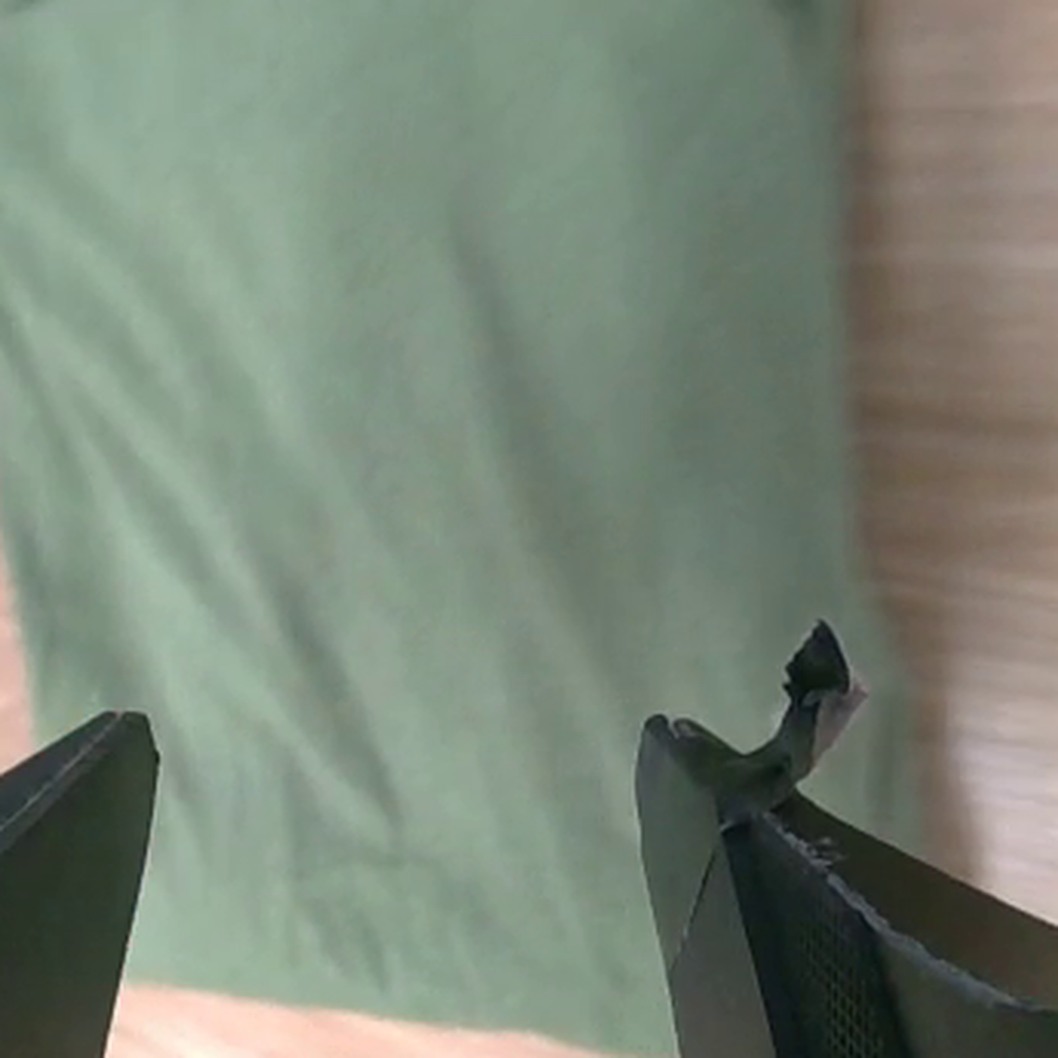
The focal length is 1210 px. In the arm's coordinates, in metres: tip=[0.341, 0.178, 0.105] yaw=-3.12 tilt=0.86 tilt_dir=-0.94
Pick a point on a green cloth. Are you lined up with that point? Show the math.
Green cloth: pixel (384, 219)
Going straight down, the gripper lands at: (651, 624)
Gap right in the picture ≈ -0.050 m
Gap up in the picture ≈ 0.072 m
Picture right, in the arm's axes = (cos(yaw), sin(yaw)) = (cos(-3.12), sin(-3.12)) = (-1.000, -0.022)
Picture up, in the arm's axes = (-sin(yaw), cos(yaw)) = (0.022, -1.000)
Move = gap right × picture right + gap up × picture up = -0.050 × (-1.000, -0.022) + 0.072 × (0.022, -1.000) = (0.052, -0.071) m
Target = tip + move = (0.341, 0.178) + (0.052, -0.071) = (0.393, 0.107) m
Length of the move = √(0.052² + (-0.071)²) = 0.088 m
Lined up (within 0.02 m)? 0.088 ≥ 0.02, so no
